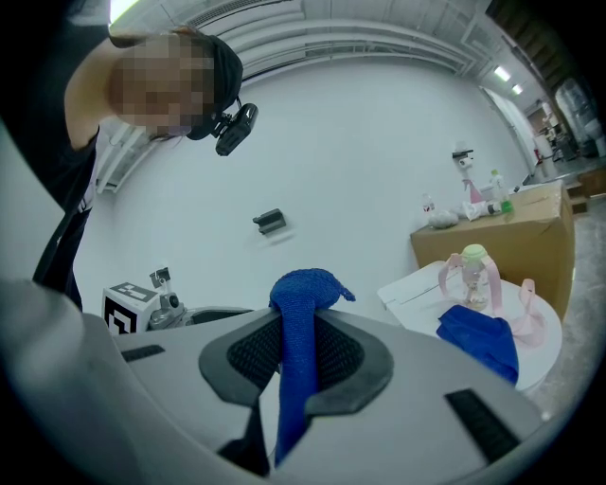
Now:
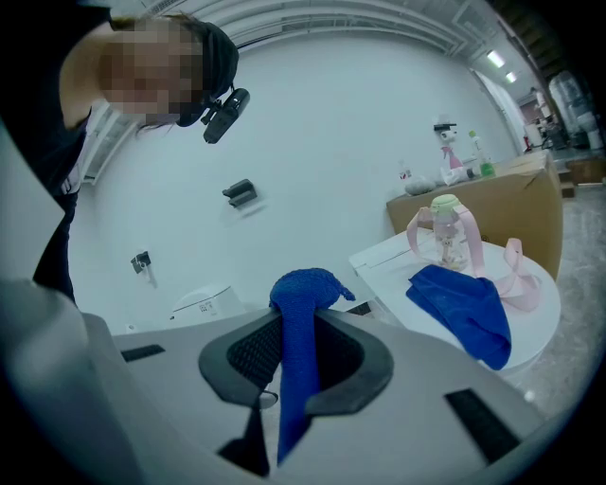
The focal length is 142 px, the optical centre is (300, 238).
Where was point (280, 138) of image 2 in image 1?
[310, 168]
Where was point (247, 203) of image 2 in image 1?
[276, 231]
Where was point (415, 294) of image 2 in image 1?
[444, 332]
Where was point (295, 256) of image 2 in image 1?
hidden
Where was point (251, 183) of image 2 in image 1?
[281, 212]
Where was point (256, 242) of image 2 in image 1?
[282, 270]
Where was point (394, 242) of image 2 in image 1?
[420, 278]
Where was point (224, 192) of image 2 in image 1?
[255, 220]
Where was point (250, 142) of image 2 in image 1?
[280, 170]
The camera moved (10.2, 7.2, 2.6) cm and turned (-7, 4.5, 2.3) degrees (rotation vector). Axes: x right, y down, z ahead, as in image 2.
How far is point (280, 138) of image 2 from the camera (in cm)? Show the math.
In image 1: (310, 168)
Lens distortion: too large to triangulate
Estimated depth: about 80.9 cm
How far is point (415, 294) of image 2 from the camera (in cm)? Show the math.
In image 1: (444, 332)
Lens distortion: too large to triangulate
Estimated depth: about 27.3 cm
